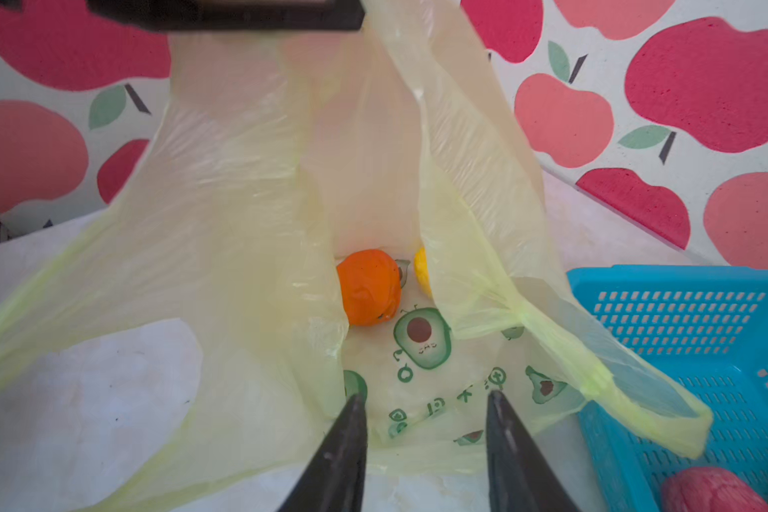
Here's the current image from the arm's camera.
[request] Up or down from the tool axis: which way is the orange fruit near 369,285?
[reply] down
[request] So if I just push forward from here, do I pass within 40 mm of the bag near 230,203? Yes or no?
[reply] No.
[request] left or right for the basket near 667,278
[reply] right
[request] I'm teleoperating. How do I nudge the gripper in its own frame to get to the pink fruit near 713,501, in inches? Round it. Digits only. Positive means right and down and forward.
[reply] 8, 7, 2
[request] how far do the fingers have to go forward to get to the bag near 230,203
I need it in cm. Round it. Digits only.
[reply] 9
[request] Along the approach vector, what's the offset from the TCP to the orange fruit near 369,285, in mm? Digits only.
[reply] 208
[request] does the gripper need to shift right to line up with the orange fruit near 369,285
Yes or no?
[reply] No.
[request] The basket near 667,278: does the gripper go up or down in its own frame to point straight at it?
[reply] down
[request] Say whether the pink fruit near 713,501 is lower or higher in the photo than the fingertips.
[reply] Lower.
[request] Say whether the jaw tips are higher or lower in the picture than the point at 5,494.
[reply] Higher.
